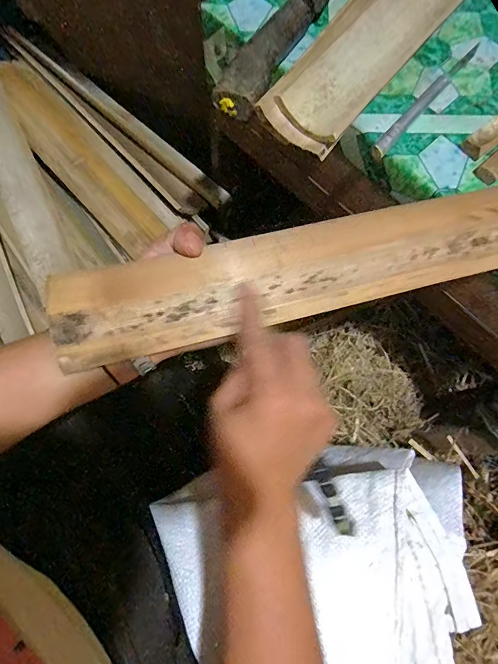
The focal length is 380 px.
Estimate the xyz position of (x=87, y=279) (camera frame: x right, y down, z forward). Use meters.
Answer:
(-0.116, -0.038, 0.275)

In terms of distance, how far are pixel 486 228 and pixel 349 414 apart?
0.415m

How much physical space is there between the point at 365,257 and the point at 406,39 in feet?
0.772

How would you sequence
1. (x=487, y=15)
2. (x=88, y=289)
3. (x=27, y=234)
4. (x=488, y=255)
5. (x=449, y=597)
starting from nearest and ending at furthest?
(x=88, y=289), (x=488, y=255), (x=449, y=597), (x=487, y=15), (x=27, y=234)

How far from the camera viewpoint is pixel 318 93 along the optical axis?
0.336 meters

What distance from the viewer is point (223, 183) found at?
65.4 cm

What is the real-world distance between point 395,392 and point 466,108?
43.7 cm

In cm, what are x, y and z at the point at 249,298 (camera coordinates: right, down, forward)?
(0.1, -2.5, 28.2)

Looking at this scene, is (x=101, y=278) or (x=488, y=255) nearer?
(x=101, y=278)

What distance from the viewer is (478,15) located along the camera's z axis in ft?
1.301

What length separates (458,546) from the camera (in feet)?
1.172

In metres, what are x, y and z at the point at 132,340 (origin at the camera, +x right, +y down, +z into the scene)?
(-0.082, 0.006, 0.268)

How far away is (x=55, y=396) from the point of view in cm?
27.7

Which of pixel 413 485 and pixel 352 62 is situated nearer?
pixel 352 62

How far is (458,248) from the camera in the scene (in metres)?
0.303

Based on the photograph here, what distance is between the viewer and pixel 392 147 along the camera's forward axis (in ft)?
1.134

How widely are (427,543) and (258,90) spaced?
0.437 meters

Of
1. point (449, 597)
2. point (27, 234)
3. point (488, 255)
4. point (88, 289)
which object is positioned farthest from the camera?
point (27, 234)

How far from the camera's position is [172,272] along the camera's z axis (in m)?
0.280

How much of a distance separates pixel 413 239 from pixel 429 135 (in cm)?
12.7

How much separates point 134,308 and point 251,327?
0.279 feet

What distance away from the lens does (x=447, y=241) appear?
0.302 meters

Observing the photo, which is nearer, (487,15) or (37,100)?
(487,15)
